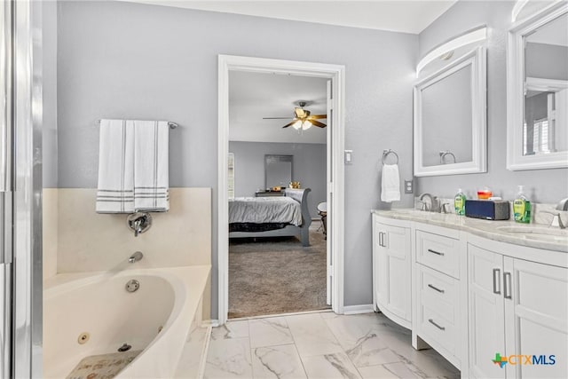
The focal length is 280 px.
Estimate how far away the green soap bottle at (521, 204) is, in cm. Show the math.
Edges: (521, 185), (521, 222)
Physical span ≈ 20.4 cm
Apparent span = 222 − 185 = 37 px
Distance from the camera = focal length × physical span ÷ apparent span = 280 × 20.4 ÷ 37 = 154.4 cm
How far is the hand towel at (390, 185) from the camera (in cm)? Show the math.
Edges: (390, 164), (390, 202)
Physical span ≈ 30.9 cm
Apparent span = 202 − 164 = 38 px
Distance from the camera = focal length × physical span ÷ apparent span = 280 × 30.9 ÷ 38 = 227.7 cm
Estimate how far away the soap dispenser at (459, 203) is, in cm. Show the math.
Edges: (460, 188), (458, 215)
Physical span ≈ 18.6 cm
Apparent span = √((460 − 458)² + (215 − 188)²) = 27 px
Distance from the camera = focal length × physical span ÷ apparent span = 280 × 18.6 ÷ 27 = 192.9 cm
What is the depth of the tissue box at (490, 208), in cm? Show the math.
Edges: (464, 208), (510, 211)
Physical span ≈ 26.8 cm
Apparent span = √((510 − 464)² + (211 − 208)²) = 46 px
Distance from the camera = focal length × physical span ÷ apparent span = 280 × 26.8 ÷ 46 = 163.1 cm
